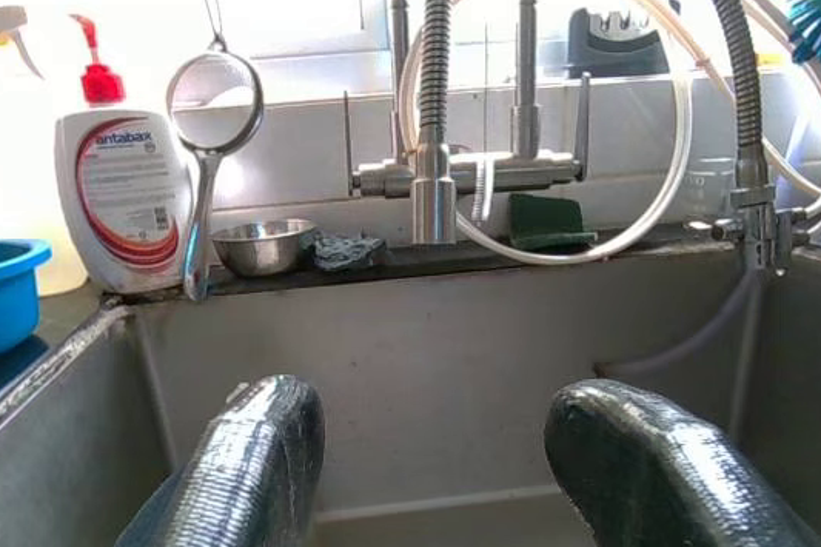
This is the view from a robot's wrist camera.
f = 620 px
width of the smaller steel bowl?
A) 68mm B) 47mm

A

How far into the scene is the smaller steel bowl, counting from the camera?
A) 1011mm B) 222mm C) 2156mm D) 474mm

D

